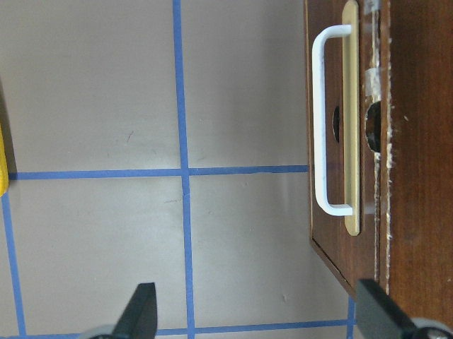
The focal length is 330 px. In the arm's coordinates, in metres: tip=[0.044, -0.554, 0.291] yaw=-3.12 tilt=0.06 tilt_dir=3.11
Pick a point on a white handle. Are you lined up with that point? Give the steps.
White handle: pixel (338, 31)
Going straight down, the gripper lands at: (226, 187)
Error right in the image ≈ 0.091 m
Error up in the image ≈ 0.159 m
Image right, in the arm's axes = (cos(yaw), sin(yaw)) = (cos(-3.12), sin(-3.12)) = (-1.000, -0.022)
Image up, in the arm's axes = (-sin(yaw), cos(yaw)) = (0.022, -1.000)
Move = error right × image right + error up × image up = 0.091 × (-1.000, -0.022) + 0.159 × (0.022, -1.000) = (-0.088, -0.161) m
Goal = tip + move = (0.044, -0.554) + (-0.088, -0.161) = (-0.044, -0.715) m
Distance to move = √((-0.088)² + (-0.161)²) = 0.183 m
Lined up (within 0.02 m)? 0.183 ≥ 0.02, so no
